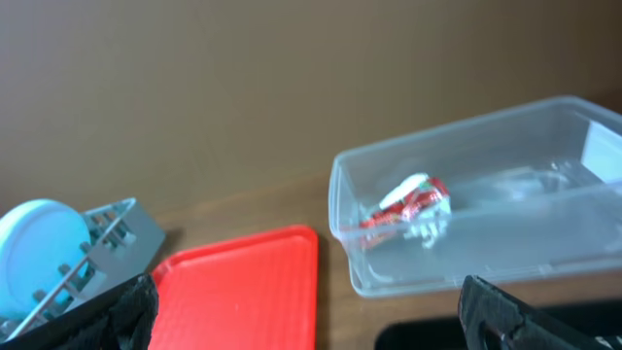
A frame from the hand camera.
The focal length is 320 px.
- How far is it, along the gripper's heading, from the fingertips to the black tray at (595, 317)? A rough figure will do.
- approximately 0.12 meters
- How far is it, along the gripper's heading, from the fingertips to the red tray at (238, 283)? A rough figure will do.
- approximately 0.28 meters
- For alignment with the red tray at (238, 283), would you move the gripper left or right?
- left
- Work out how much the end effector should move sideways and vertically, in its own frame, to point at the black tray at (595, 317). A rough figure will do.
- right: 0.24 meters, down: 0.14 meters
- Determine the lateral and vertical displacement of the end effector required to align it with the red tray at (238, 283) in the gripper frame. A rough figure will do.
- left: 0.10 meters, down: 0.27 meters
